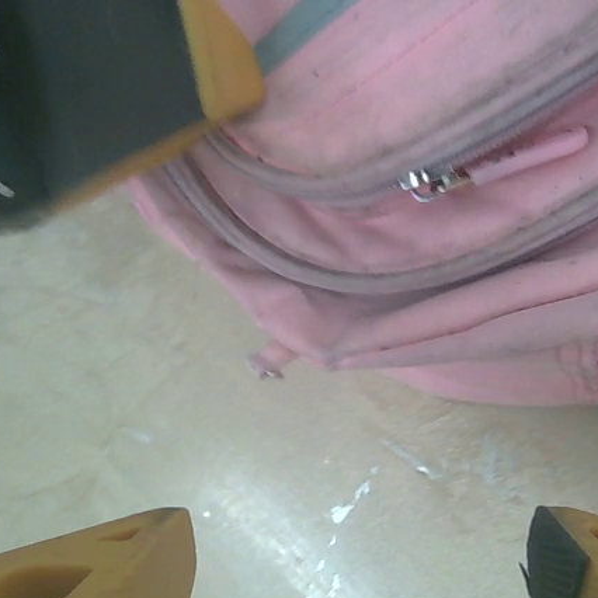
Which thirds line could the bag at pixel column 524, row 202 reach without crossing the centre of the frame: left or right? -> right
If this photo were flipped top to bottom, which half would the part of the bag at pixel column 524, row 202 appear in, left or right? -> right
